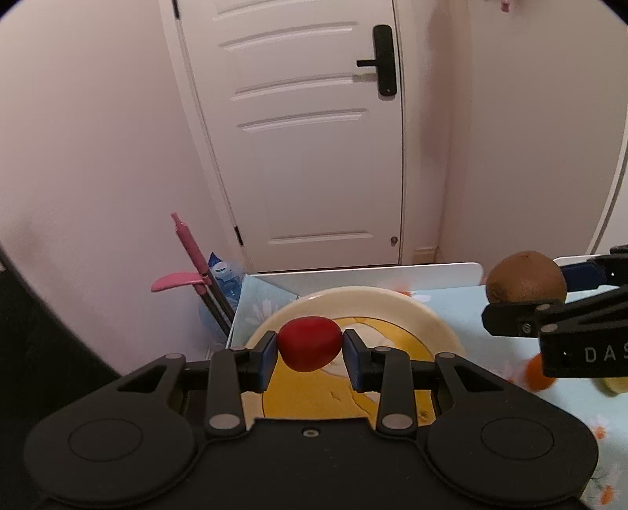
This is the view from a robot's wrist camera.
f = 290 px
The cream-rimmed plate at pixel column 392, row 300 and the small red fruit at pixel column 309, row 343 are 17 cm apart.
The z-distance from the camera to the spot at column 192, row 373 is 9 cm.
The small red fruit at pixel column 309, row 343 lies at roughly 14 cm from the camera.
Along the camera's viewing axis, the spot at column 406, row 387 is 8 cm out.
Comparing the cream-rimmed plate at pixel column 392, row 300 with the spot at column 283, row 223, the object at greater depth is the spot at column 283, row 223.
